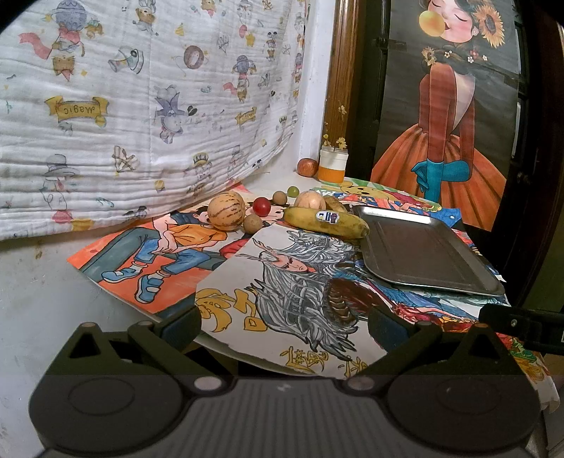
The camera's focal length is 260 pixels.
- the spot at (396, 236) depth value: 0.421 m
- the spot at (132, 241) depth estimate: 0.280 m
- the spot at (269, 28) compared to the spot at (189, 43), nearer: the spot at (189, 43)
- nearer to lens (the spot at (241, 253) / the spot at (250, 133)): the spot at (241, 253)
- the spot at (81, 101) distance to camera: 0.165 m
